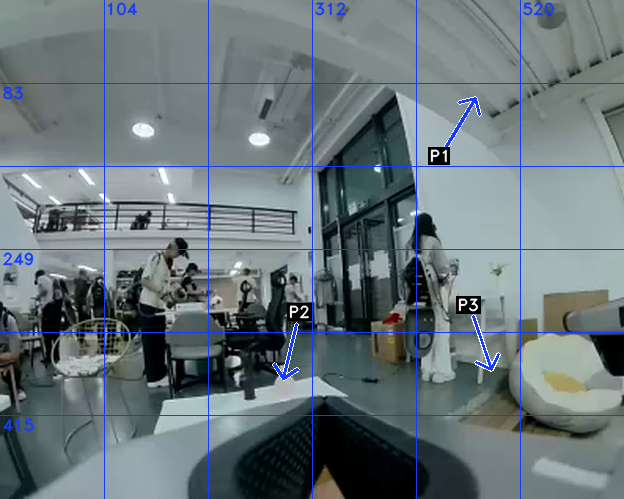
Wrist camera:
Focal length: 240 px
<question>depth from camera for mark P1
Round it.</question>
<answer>Approximately 1.9 m.</answer>
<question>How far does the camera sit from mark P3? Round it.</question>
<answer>1.8 m.</answer>
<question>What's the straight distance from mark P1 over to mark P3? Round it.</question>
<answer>I get 2.7 m.</answer>
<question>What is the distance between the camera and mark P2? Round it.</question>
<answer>It's roughly 0.8 m from the lens.</answer>
